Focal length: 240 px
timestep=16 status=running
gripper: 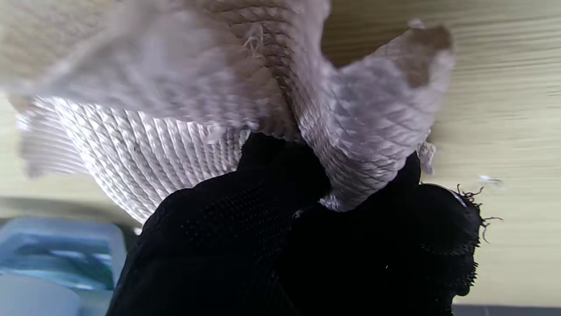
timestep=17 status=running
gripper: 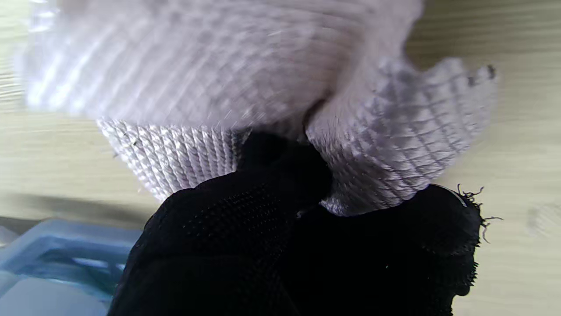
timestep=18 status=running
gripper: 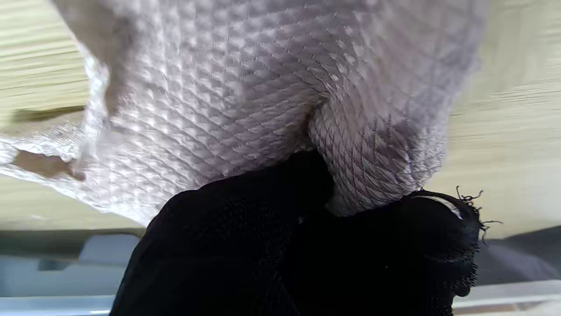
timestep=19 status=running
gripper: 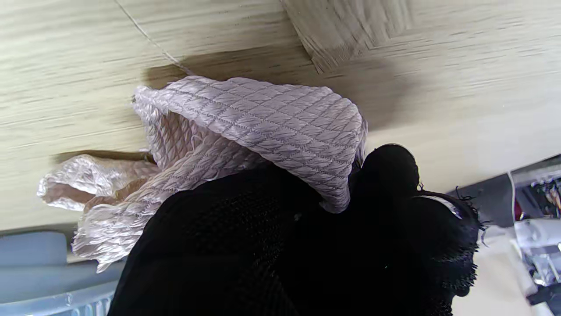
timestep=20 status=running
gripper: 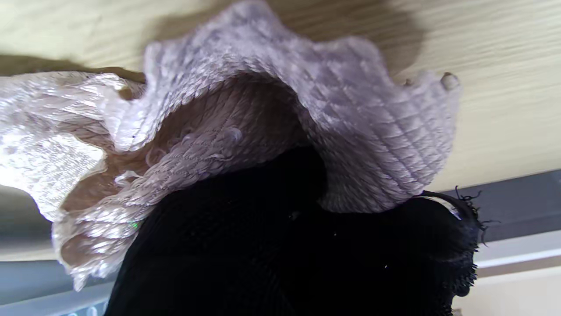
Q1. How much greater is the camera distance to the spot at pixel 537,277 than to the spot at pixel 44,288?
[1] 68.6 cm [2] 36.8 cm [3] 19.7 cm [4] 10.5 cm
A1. 3

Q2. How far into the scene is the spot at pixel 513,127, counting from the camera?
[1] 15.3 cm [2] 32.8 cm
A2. 1

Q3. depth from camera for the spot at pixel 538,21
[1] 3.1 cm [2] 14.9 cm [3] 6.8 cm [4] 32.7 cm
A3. 3

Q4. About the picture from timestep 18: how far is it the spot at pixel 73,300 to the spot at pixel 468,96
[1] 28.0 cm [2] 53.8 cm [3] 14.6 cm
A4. 1

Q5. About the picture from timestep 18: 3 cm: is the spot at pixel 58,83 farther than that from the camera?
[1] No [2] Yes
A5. 2

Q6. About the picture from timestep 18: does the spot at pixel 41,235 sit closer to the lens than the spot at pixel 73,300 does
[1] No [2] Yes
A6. 1

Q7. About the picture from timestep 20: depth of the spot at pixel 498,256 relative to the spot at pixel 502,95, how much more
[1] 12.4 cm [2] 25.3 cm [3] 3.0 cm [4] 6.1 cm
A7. 2

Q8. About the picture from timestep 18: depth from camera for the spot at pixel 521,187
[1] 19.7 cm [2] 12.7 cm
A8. 1

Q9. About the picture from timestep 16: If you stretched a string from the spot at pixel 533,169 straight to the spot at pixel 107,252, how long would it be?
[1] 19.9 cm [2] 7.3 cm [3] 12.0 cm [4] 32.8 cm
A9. 4

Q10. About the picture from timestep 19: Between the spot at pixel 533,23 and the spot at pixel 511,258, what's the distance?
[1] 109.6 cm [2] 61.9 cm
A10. 2

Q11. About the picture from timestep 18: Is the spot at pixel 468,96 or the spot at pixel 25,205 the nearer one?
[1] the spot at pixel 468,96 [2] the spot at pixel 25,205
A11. 1

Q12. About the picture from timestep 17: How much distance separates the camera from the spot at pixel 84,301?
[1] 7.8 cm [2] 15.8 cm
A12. 2

